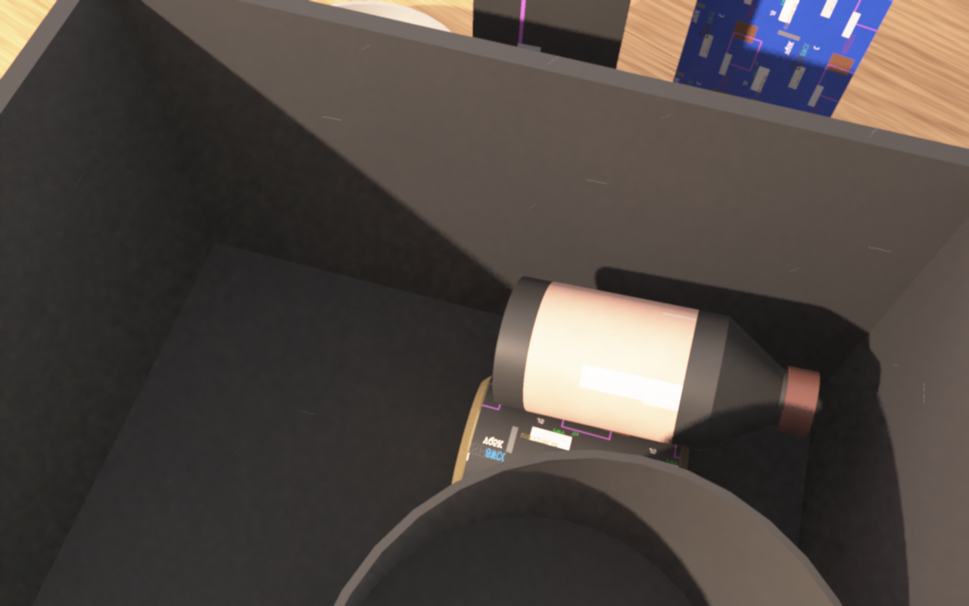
The range from the camera to the spot at pixel <714, 86> is 22.0 inches.
Along the camera's viewing axis, the spot at pixel <505, 196> is 18.1 inches out.
The distance between the camera and the bottle at <643, 368> comes out to 16.0 inches.
Measured in 3D, the distance from the spot at pixel <505, 196> to the spot at pixel <640, 414> is 5.1 inches.
A string stretched from the spot at pixel <763, 504> to the bottle at <643, 368> would measure 6.4 inches.
Along the camera's viewing axis, the spot at pixel <220, 520> is 19.8 inches out.
The camera is separated from the spot at pixel <574, 69> by 14.9 inches.
